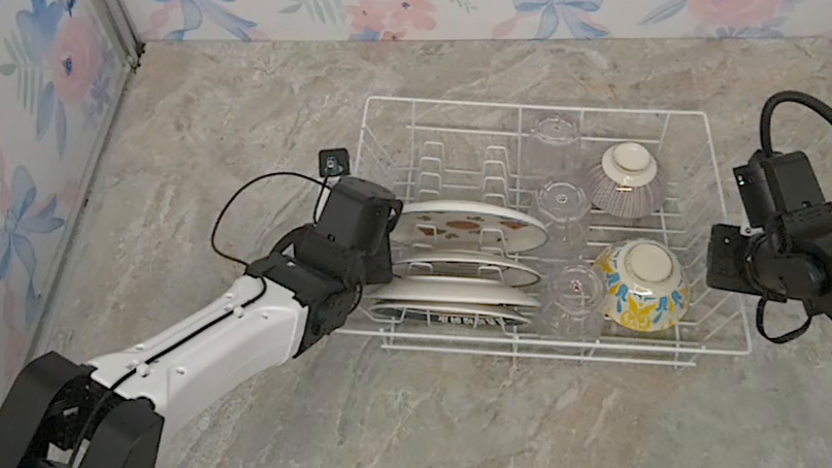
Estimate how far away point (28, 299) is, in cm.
98.6
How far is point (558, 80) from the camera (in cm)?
118.8
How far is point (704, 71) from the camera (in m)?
1.194
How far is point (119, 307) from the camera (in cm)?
94.9
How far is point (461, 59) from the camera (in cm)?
121.4
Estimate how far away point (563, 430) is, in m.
0.859
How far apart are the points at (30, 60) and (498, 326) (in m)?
0.683
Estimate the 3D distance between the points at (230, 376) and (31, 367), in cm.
13.2
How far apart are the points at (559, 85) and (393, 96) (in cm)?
25.3
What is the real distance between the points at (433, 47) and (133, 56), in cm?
48.6
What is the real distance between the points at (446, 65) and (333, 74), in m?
0.177
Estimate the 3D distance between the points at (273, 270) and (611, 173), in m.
0.494
